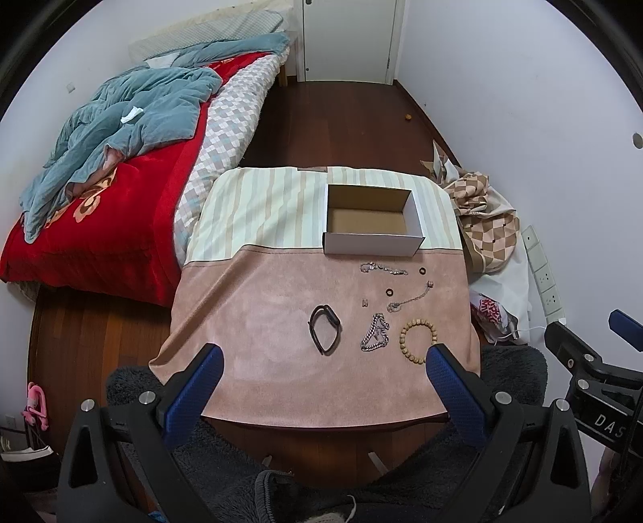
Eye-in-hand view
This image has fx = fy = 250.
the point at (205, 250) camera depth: 46.4 centimetres.
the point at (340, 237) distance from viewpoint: 42.1 centimetres.
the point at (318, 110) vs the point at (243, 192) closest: The point at (243, 192).
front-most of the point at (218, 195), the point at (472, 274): The point at (218, 195).
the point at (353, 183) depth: 55.9 centimetres.
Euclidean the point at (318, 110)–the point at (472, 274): 155.0 centimetres.
